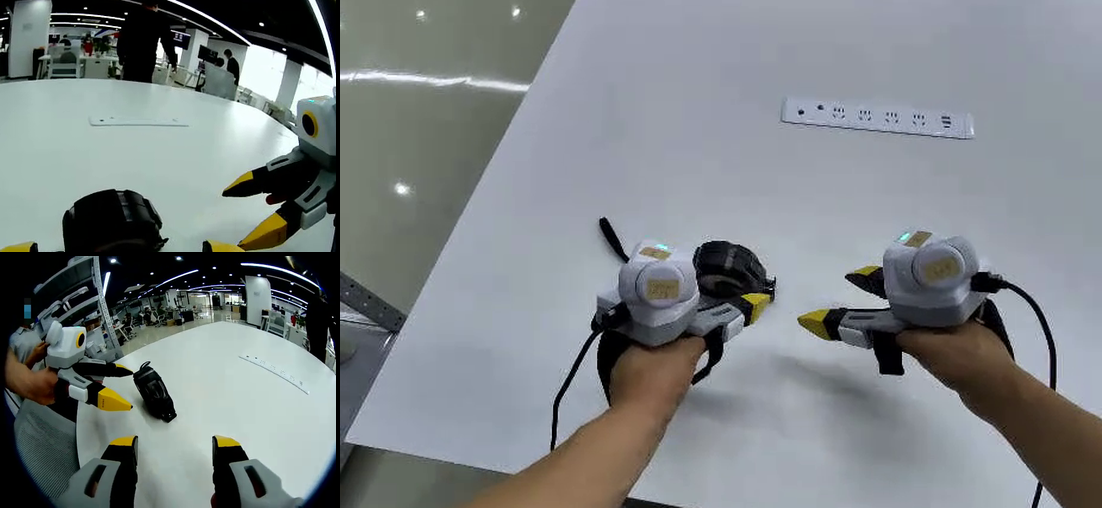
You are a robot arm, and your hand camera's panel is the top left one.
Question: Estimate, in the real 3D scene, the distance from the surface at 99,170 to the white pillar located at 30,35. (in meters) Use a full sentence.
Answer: Measured in 3D, the distance from the surface at 99,170 to the white pillar located at 30,35 is 6.067 m.

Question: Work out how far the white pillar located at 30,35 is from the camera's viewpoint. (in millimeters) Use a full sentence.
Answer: In camera coordinates, the white pillar located at 30,35 has a depth of 3805 mm.

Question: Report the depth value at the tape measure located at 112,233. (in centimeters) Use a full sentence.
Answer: The estimated depth of the tape measure located at 112,233 from the camera is 10.2 cm.

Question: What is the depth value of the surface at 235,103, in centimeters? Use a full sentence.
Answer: From the lens, the surface at 235,103 is about 139.2 cm away.

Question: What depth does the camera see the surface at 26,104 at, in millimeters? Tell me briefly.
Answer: The surface at 26,104 is at a depth of 429 mm.

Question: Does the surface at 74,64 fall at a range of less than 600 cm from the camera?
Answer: yes

